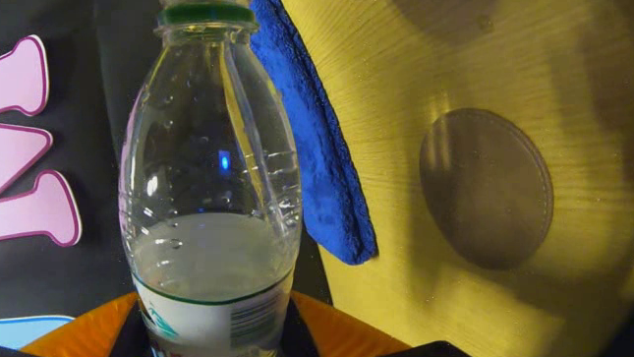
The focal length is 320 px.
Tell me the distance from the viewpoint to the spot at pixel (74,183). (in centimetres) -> 30.5 centimetres
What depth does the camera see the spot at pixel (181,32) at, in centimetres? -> 7.2 centimetres
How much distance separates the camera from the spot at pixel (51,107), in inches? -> 11.4 inches
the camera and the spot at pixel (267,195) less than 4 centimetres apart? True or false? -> false
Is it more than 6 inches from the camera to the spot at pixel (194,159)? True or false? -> false
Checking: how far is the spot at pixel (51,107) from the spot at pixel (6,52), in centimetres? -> 14.2 centimetres
